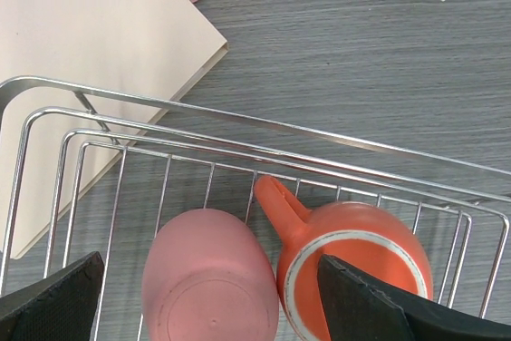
<question>Say right or left: which way should the orange cup at (359, 233) move to be centred horizontally in this photo?</question>
<answer>left</answer>
<question>one word, left or right: which side of the orange cup at (359, 233) is the pink cup at (209, 290) on in the picture?</question>
<answer>left</answer>
<question>Should the orange cup at (359, 233) go down or up in the frame in order to reach the pink cup at (209, 290)?</question>
<answer>down</answer>
